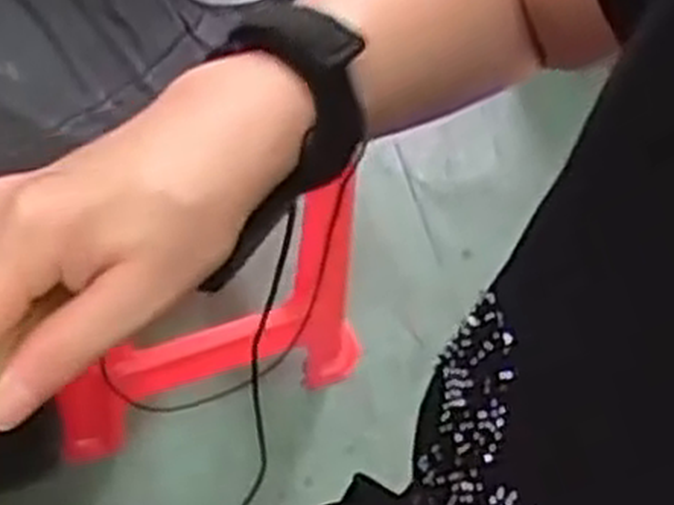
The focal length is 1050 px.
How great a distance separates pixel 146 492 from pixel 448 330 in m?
0.45

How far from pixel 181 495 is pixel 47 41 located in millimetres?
608

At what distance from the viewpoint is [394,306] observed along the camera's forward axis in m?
1.32

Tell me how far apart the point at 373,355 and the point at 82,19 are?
66.7 centimetres

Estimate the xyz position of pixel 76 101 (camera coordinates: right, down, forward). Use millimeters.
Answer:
(-170, -100, 682)

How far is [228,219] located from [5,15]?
0.40 metres

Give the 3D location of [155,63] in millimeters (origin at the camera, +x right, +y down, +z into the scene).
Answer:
(-121, -126, 703)

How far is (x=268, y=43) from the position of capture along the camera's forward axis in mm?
355

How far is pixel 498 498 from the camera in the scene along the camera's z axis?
26.1cm

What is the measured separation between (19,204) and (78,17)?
417 millimetres

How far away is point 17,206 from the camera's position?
0.962 feet

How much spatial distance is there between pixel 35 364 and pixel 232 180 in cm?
8.4

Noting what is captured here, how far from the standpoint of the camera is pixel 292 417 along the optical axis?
1169 mm

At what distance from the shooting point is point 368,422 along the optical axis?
1215 millimetres

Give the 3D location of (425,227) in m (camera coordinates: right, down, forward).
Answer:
(0.096, -0.027, 1.283)

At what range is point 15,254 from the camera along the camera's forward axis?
0.937ft

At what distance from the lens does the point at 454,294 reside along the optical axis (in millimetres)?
1354

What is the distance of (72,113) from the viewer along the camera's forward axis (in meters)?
0.68
